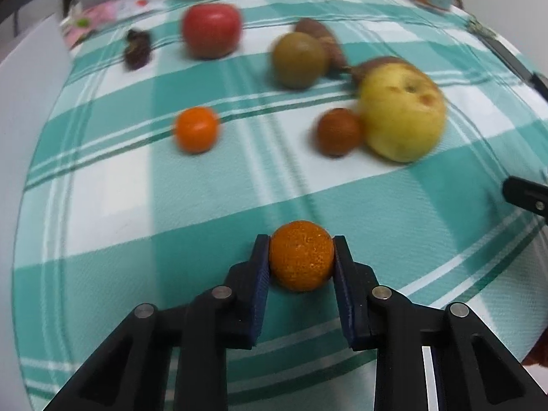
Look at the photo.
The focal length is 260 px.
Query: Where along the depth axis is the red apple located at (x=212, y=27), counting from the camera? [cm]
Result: 20.8 centimeters
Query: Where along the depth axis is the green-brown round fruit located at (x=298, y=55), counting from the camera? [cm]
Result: 18.5 centimeters
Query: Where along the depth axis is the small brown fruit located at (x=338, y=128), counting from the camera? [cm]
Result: 15.7 centimeters
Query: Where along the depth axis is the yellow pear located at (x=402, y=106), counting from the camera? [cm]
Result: 14.1 centimeters
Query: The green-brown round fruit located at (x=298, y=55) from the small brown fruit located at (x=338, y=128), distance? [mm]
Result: 73 millimeters
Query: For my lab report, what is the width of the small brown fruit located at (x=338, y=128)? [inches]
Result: 1.1 inches
